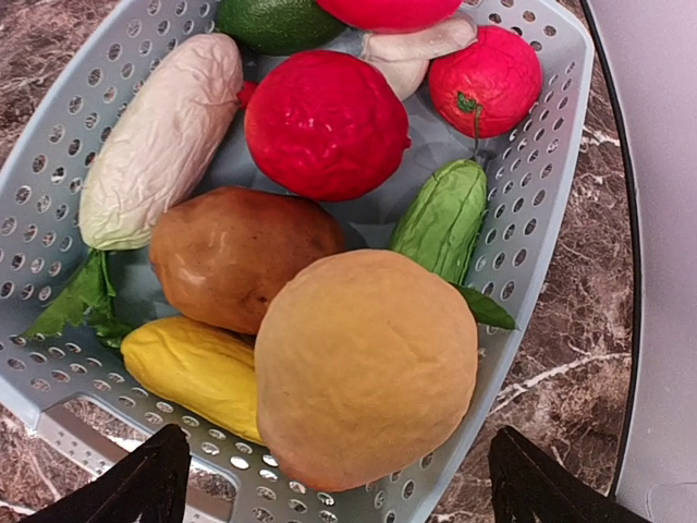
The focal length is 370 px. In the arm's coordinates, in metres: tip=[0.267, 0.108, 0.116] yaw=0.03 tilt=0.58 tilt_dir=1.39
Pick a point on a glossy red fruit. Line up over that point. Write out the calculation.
Glossy red fruit: pixel (325, 119)
Spot straight below the gripper: (339, 451)
Error right in the picture ≈ 0.000 m
Error up in the picture ≈ 0.113 m
Picture right, in the arm's axes = (cos(yaw), sin(yaw)) = (cos(0.03), sin(0.03)) = (1.000, 0.030)
Picture up, in the arm's axes = (-sin(yaw), cos(yaw)) = (-0.030, 1.000)
Move = error right × picture right + error up × picture up = 0.000 × (1.000, 0.030) + 0.113 × (-0.030, 1.000) = (-0.003, 0.113) m
Target = tip + move = (0.267, 0.108) + (-0.003, 0.113) = (0.264, 0.221) m
Distance to move = √((-0.003)² + 0.113²) = 0.113 m
Lined up before the move (within 0.02 m)? 0.113 ≥ 0.02, so no
